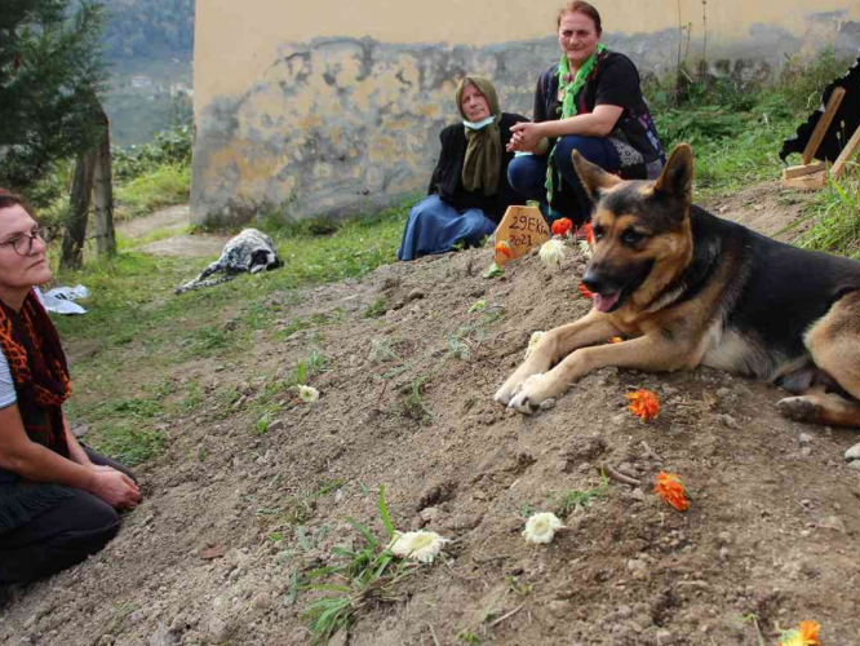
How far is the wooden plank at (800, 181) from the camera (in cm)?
623.0
